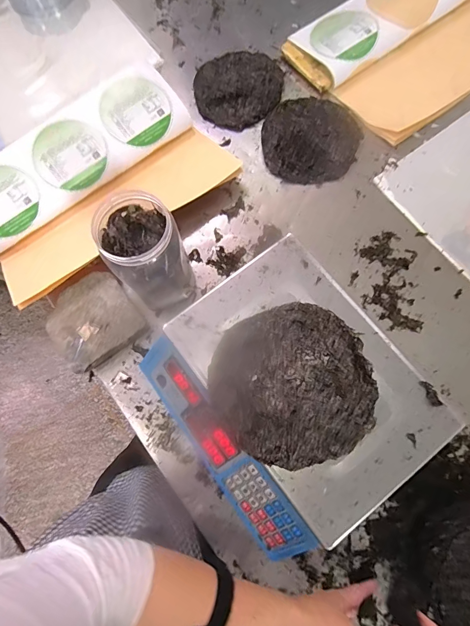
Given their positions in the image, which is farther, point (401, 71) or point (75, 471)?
point (75, 471)

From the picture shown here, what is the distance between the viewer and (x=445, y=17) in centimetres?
89.0

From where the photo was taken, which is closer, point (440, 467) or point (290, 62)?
point (440, 467)

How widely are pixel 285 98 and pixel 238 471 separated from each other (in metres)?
0.784

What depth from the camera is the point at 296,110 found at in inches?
31.58

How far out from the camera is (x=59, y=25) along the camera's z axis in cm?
93.5

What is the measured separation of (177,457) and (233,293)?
1.045 feet

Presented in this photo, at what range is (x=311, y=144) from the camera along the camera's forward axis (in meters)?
0.765

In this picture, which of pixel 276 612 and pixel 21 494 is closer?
pixel 276 612

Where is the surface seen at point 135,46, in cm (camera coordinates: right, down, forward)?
(-23.8, -63.8, 87.3)

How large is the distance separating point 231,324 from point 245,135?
20.18 inches

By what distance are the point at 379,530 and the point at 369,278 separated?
436 mm

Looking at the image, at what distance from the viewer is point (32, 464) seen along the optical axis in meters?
1.264

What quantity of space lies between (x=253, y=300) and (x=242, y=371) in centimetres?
9.9

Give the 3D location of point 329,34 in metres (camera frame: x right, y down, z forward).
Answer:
(0.214, -0.630, 0.826)

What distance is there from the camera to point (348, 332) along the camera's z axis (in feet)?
1.501

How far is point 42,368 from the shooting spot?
4.428ft

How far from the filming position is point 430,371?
657mm

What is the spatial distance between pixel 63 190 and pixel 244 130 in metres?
0.404

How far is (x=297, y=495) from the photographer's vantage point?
1.422 feet

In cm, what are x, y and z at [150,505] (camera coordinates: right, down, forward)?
(-14.5, 32.9, 62.2)

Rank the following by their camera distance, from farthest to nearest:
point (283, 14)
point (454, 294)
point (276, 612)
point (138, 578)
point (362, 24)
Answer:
point (283, 14) → point (362, 24) → point (454, 294) → point (276, 612) → point (138, 578)

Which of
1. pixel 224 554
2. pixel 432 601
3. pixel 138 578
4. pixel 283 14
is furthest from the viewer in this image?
pixel 283 14
